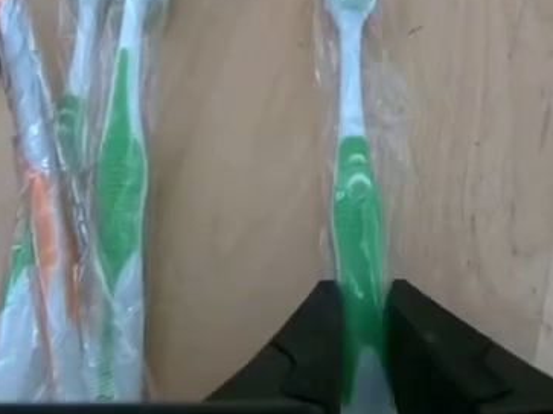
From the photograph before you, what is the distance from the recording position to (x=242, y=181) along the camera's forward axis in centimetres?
10.7

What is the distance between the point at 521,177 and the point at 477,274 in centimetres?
2.1

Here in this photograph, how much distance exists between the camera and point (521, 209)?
9.1 centimetres

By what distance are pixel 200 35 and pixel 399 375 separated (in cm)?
8.8

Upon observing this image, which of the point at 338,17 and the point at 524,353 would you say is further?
the point at 338,17

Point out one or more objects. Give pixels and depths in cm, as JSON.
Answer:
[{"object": "green-and-white toothbrush", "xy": [349, 139], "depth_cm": 10.3}]

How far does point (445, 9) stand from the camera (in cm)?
10.7

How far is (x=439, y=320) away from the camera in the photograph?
0.262ft

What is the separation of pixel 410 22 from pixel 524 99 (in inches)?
1.19

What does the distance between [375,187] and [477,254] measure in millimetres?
24

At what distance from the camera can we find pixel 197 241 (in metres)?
0.106

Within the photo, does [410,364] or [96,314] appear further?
[96,314]

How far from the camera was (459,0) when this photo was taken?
0.349 ft

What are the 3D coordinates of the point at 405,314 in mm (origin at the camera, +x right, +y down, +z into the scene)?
(23, 19, 84)

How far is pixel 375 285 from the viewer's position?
9.2cm

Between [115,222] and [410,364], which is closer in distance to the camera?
[410,364]

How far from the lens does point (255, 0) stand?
118mm

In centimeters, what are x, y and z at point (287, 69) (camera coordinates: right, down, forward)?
(0.3, -3.1, 11.2)
